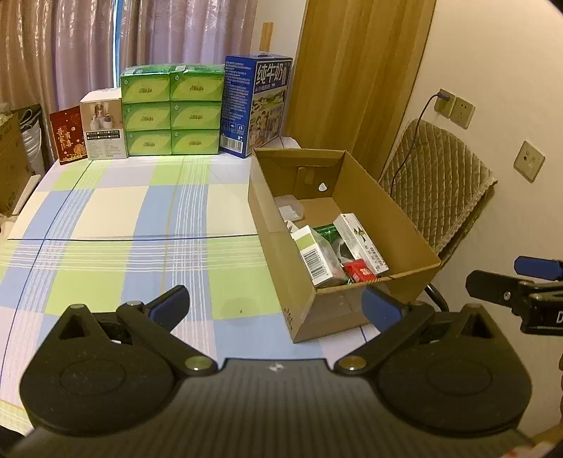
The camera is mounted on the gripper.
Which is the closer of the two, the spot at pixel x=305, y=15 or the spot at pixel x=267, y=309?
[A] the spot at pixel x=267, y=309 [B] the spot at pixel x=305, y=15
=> A
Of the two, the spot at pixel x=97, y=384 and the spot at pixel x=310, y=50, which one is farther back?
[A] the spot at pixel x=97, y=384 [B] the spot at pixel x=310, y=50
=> B
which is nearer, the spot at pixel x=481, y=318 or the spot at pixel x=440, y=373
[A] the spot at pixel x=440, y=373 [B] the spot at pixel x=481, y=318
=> A
